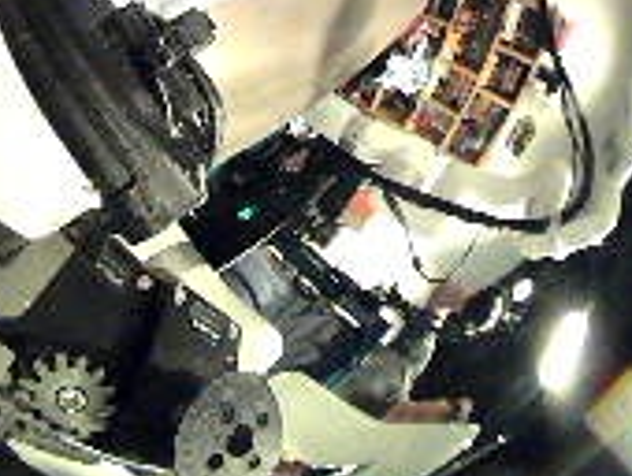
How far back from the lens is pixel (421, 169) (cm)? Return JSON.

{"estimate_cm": 60.2}

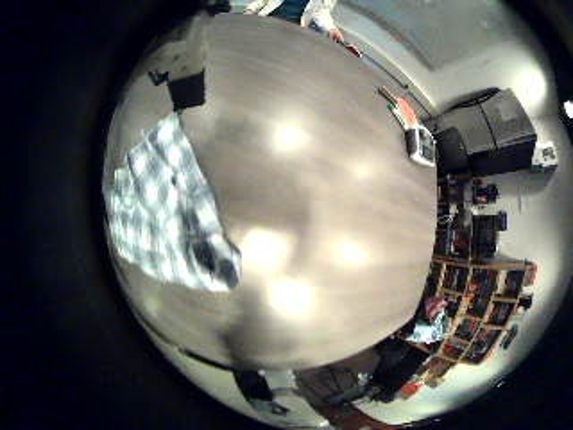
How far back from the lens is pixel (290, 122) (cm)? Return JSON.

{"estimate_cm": 26.2}

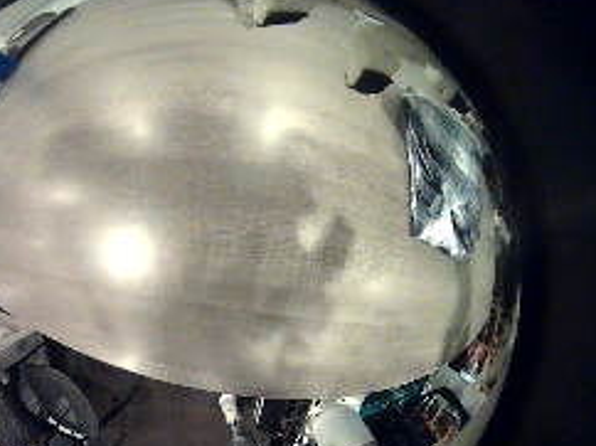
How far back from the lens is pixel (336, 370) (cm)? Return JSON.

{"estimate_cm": 18.9}

